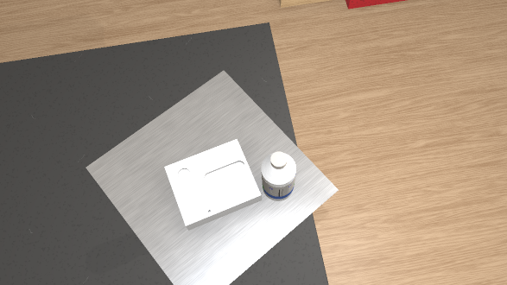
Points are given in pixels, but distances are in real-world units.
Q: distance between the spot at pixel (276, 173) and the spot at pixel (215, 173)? Approx. 0.166 meters
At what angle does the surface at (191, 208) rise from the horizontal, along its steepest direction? Approx. 0 degrees
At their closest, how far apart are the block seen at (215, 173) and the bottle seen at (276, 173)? Approx. 0.010 meters
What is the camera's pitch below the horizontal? Approx. 66 degrees
